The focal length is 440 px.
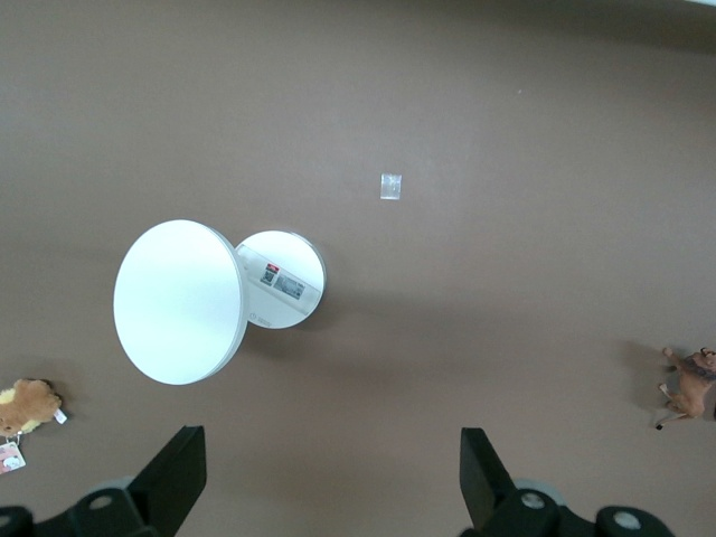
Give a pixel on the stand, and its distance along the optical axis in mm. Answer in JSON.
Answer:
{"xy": [282, 279], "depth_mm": 520}

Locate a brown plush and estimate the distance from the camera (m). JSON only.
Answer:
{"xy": [27, 405], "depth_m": 0.534}

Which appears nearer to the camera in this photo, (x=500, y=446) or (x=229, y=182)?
(x=229, y=182)

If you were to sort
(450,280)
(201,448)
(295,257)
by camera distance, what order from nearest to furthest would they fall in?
1. (201,448)
2. (295,257)
3. (450,280)

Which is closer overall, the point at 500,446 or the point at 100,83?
the point at 100,83

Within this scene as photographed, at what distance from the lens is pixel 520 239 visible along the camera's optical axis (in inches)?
21.49

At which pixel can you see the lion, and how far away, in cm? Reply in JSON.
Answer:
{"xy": [689, 385], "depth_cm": 52.9}

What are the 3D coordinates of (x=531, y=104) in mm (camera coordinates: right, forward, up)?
(208, 526, 206)

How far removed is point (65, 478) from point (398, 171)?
598 millimetres

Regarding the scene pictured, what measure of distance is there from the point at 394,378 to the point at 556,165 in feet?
1.109

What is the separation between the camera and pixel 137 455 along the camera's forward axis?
0.574 m

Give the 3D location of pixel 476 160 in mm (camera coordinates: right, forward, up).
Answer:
(141, 533, 139)

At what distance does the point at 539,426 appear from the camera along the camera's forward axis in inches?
22.65

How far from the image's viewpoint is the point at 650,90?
1.725 ft

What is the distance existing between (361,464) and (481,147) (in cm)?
44.0

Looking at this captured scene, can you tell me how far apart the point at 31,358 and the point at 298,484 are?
1.260 ft

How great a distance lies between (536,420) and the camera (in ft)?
1.884

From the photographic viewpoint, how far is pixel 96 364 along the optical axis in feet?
1.830

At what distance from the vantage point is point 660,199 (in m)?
0.542

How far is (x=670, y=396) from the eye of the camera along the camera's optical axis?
1.848ft
